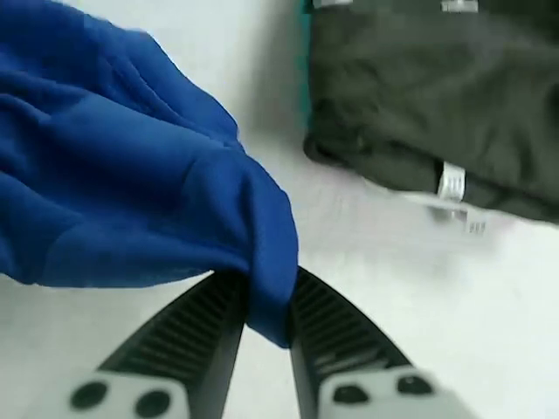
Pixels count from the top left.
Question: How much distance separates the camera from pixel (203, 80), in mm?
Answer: 247

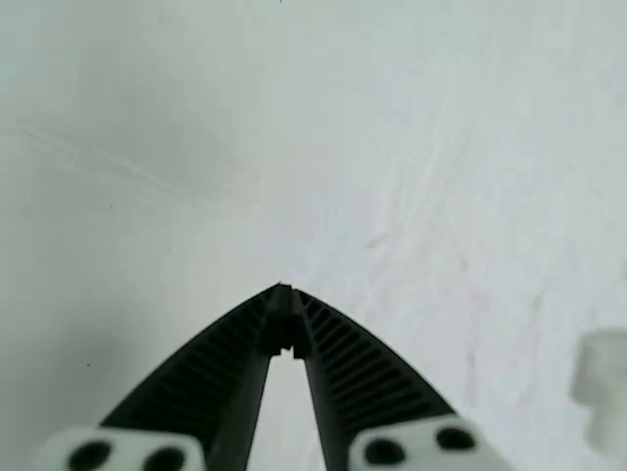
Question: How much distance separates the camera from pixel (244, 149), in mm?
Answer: 237

